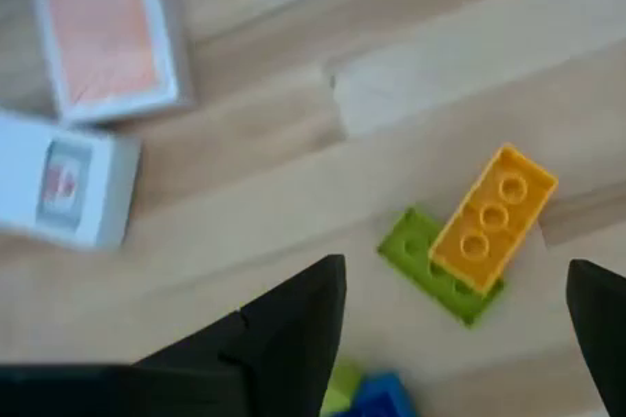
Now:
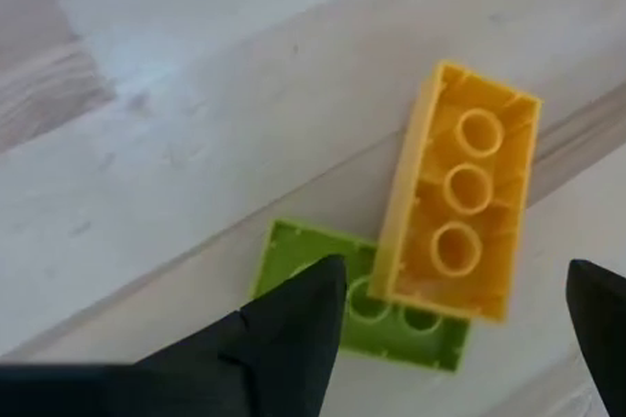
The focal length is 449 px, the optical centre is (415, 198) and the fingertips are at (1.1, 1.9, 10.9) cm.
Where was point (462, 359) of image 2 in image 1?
[481, 317]
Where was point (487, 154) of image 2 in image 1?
[512, 202]
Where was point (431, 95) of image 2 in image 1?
[491, 161]
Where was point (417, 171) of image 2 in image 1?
[467, 199]
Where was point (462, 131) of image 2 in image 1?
[502, 185]
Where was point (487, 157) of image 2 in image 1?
[511, 204]
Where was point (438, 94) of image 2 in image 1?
[494, 161]
